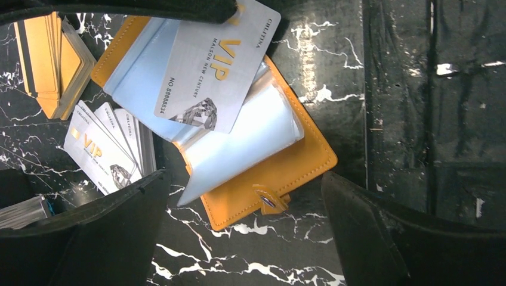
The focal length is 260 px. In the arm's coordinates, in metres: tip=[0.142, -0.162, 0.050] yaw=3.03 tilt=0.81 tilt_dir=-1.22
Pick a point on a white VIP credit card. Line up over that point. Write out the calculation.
White VIP credit card: at (218, 50)
Spot straight below the gripper: (264, 164)
Error right in the image ~ -0.022 m
Error up in the image ~ 0.073 m
Image right, in the arm's axes = (cos(yaw), sin(yaw)) = (cos(3.03), sin(3.03)) = (-0.994, 0.111)
Image up, in the arm's axes = (-sin(yaw), cos(yaw)) = (-0.111, -0.994)
Move = error right * image right + error up * image up = -0.022 * (-0.994, 0.111) + 0.073 * (-0.111, -0.994) = (0.014, -0.075) m
New position = tip + move = (0.142, -0.162) + (0.014, -0.075) = (0.156, -0.237) m
Distance to move = sqrt(0.014**2 + (-0.075)**2) = 0.076 m
Lined up already (within 0.02 m)? 0.076 >= 0.02, so no
